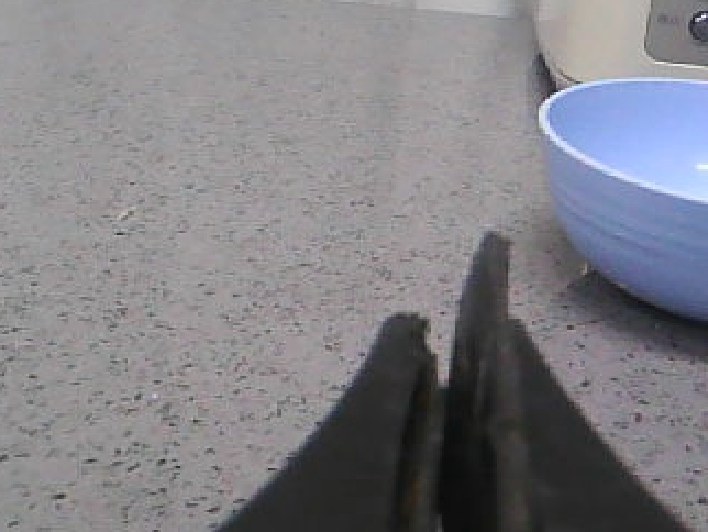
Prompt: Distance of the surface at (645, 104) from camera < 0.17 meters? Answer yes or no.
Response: no

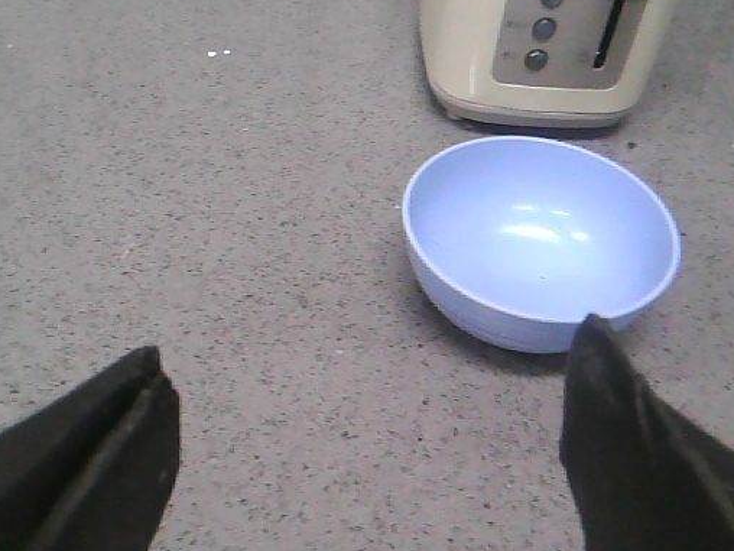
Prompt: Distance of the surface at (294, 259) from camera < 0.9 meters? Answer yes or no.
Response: yes

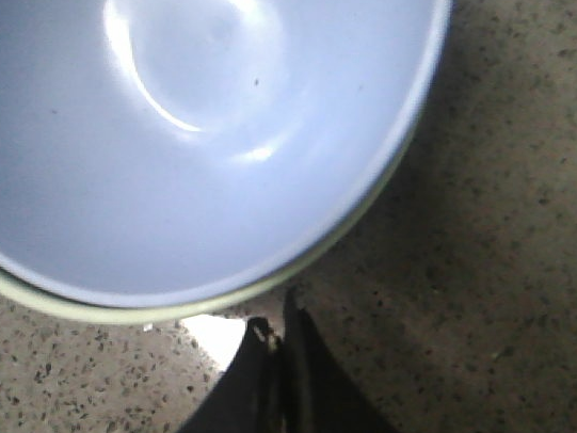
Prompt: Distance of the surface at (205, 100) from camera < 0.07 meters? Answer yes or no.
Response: no

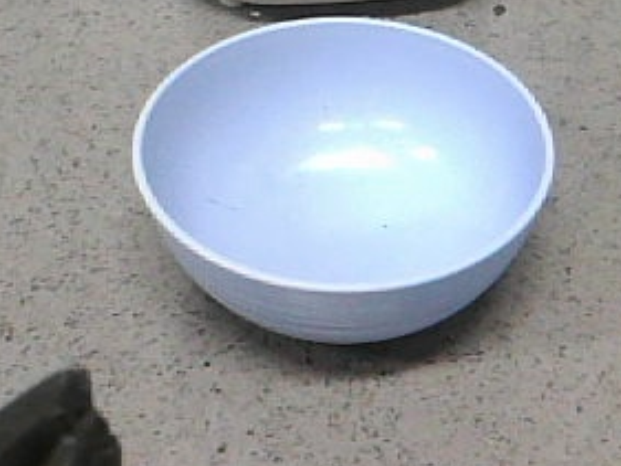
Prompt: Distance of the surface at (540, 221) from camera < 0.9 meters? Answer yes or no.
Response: yes

